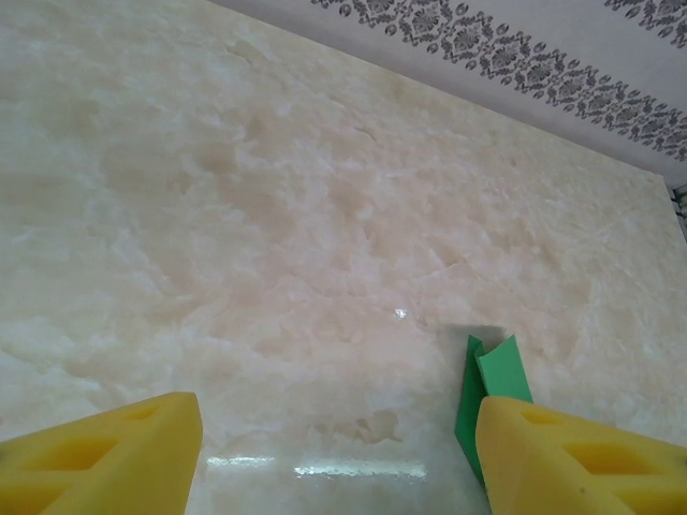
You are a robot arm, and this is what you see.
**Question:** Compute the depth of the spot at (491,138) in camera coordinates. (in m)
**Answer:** ~0.567m

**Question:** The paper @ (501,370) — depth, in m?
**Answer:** ~0.409m

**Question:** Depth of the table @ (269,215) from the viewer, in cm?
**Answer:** ~38.5cm

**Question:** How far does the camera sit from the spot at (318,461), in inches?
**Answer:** ~12.7in

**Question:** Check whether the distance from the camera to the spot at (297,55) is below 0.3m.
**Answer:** no

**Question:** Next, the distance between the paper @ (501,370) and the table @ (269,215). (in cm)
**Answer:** ~26.8cm

